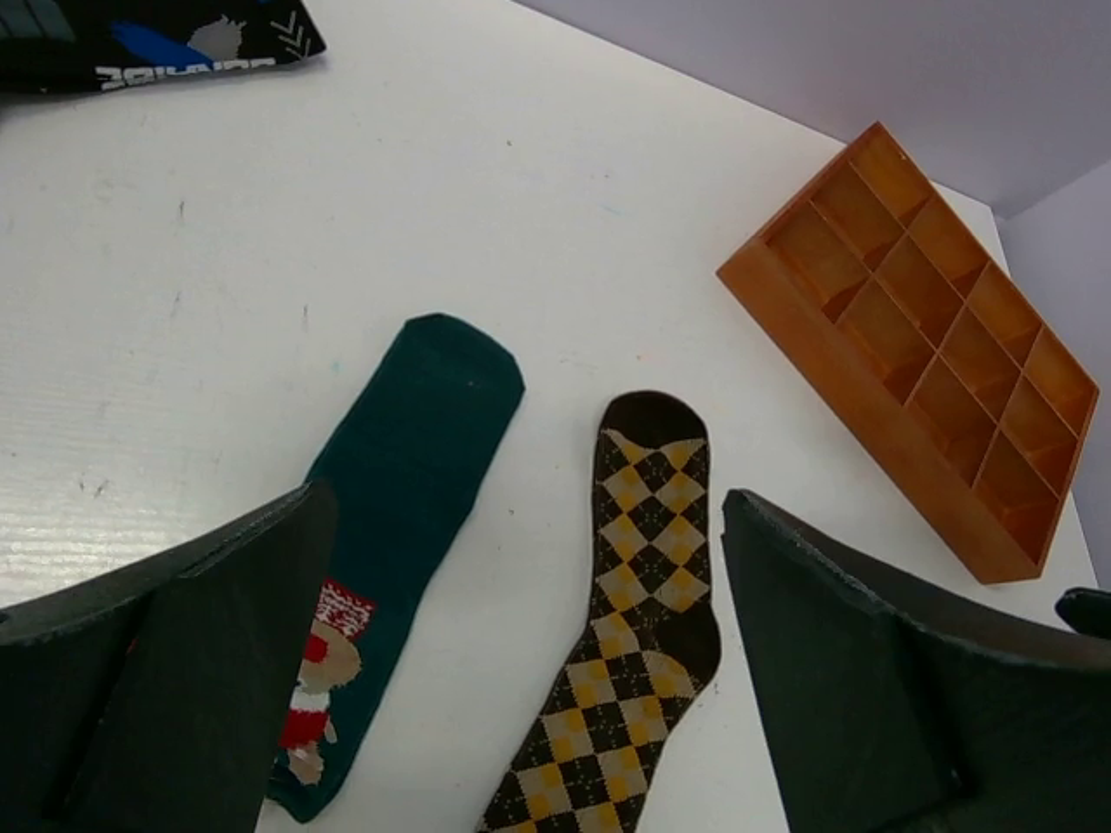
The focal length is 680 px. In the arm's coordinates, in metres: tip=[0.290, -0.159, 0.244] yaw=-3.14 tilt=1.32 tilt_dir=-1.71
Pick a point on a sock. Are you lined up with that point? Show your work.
Sock: at (646, 655)
Where the gripper would land if lowered vertically: (328, 614)
Offset right in the picture ≈ 0.182 m
Offset up in the picture ≈ -0.013 m
Picture right, in the arm's axes = (cos(yaw), sin(yaw)) = (cos(-3.14), sin(-3.14)) = (-1.000, -0.002)
Picture up, in the arm's axes = (-sin(yaw), cos(yaw)) = (0.002, -1.000)
Move = offset right · picture right + offset up · picture up = 0.182 · (-1.000, -0.002) + (-0.013) · (0.002, -1.000) = (-0.182, 0.013) m
Goal = tip + move = (0.290, -0.159) + (-0.182, 0.013) = (0.108, -0.146) m
Distance to move = √((-0.182)² + 0.013²) = 0.182 m
Lined up (within 0.02 m)? 0.182 ≥ 0.02, so no
